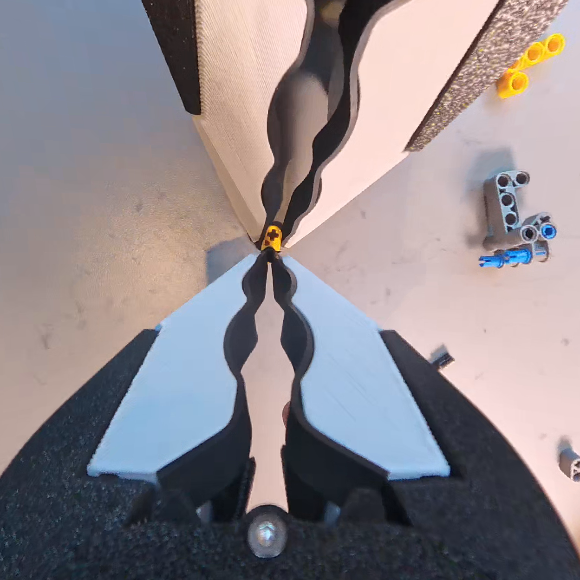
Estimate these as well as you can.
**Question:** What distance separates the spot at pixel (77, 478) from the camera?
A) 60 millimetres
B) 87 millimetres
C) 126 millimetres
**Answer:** A

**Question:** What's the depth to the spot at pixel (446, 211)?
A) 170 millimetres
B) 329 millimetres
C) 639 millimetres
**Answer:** A

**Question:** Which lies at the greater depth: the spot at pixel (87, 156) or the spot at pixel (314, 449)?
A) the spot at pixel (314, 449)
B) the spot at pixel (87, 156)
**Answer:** B

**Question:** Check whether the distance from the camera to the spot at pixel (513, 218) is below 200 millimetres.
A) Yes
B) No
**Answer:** A

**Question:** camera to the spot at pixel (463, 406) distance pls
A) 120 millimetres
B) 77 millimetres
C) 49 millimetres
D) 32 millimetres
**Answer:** B

